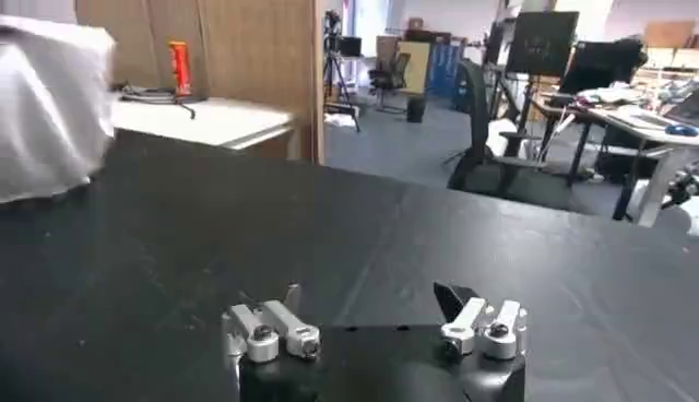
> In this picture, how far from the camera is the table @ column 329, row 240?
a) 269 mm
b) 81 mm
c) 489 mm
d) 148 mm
c
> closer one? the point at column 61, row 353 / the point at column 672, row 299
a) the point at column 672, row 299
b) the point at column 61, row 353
b
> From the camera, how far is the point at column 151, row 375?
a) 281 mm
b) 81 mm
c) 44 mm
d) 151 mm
a
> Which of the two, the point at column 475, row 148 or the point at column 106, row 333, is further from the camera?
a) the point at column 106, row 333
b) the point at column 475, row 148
b
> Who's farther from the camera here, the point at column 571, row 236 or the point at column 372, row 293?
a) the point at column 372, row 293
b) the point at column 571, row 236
b
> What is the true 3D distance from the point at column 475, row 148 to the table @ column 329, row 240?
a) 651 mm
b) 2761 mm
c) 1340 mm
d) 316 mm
c
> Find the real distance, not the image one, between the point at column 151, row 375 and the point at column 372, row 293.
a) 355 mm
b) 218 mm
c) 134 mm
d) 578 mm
b
